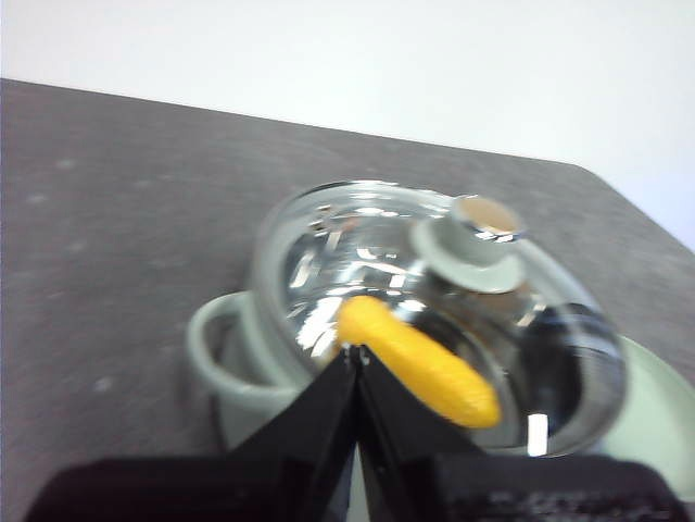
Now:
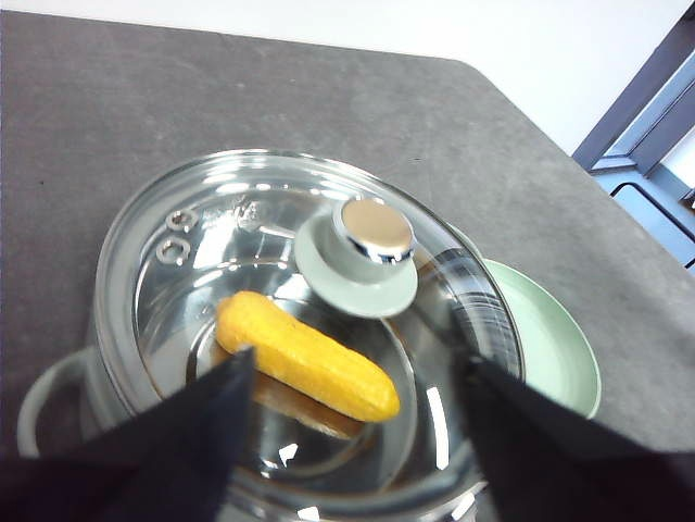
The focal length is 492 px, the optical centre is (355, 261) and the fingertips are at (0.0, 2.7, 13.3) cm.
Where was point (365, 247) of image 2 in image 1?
[478, 228]
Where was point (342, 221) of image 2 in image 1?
[459, 208]
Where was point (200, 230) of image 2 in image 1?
[335, 246]
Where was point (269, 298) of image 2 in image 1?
[385, 305]
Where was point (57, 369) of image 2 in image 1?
[219, 300]
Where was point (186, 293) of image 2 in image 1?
[320, 297]
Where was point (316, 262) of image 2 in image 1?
[435, 247]
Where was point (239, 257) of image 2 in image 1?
[364, 280]
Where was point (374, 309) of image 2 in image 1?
[481, 286]
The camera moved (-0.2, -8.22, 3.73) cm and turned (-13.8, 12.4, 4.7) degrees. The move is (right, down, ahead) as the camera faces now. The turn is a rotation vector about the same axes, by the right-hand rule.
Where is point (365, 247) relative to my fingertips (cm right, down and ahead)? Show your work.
Match in image 1: (478, 228)
Lens distortion: small
Without the rotation = (478, 228) rotated by (13.8, -12.4, -4.7) degrees = (364, 101)
Parallax in y = 101 - 247 = -146 px
Pixels from centre = 101 - 261 = -160 px
Depth = (focal length × move down - pixels from centre × move ahead) / parallax = (492 × (-8.22) - (-160) × 3.73) / (-146) = (-4044.24 - (-596.8)) / (-146) = -3447.44 / (-146) = 23.6 cm
Right of the camera = (x - centre x) × depth / focal length = (365 - 355) × 23.6 / 492 = 0.5 cm
Down from the camera = (y - centre y) × depth / focal length = (247 - 261) × 23.6 / 492 = -0.7 cm
Offset = (right, down, depth) - fingertips = (0.5, -0.7, 23.6) - (0.0, 2.7, 13.3) = (0.5, -3.4, 10.3) cm
Between the fingers? no
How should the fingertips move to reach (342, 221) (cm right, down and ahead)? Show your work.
Match in image 1: (459, 208)
Lens distortion: small
Without the rotation = (459, 208) rotated by (13.8, -12.4, -4.7) degrees = (344, 80)
Parallax in y = 80 - 221 = -141 px
Pixels from centre = 80 - 261 = -181 px
Depth = (focal length × move down - pixels from centre × move ahead) / parallax = (492 × (-8.22) - (-181) × 3.73) / (-141) = (-4044.24 - (-675.13)) / (-141) = -3369.11 / (-141) = 23.9 cm
Right of the camera = (x - centre x) × depth / focal length = (342 - 355) × 23.9 / 492 = -0.6 cm
Down from the camera = (y - centre y) × depth / focal length = (221 - 261) × 23.9 / 492 = -1.9 cm
Offset = (right, down, depth) - fingertips = (-0.6, -1.9, 23.9) - (0.0, 2.7, 13.3) = (-0.6, -4.6, 10.6) cm
Between the fingers? no
